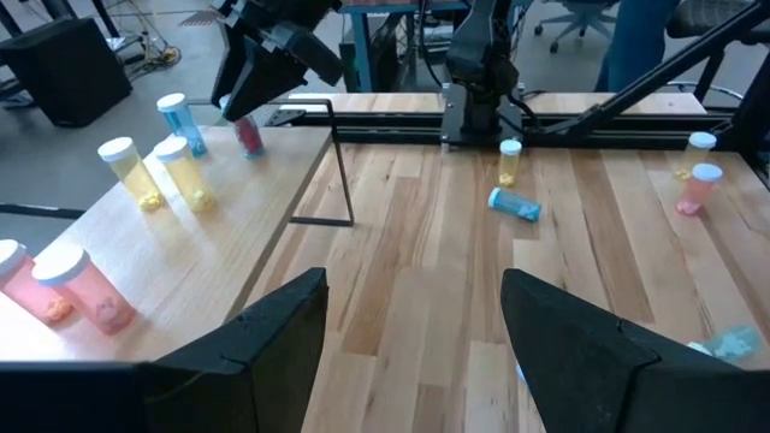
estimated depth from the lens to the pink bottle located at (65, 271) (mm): 222
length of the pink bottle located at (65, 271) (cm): 6.5
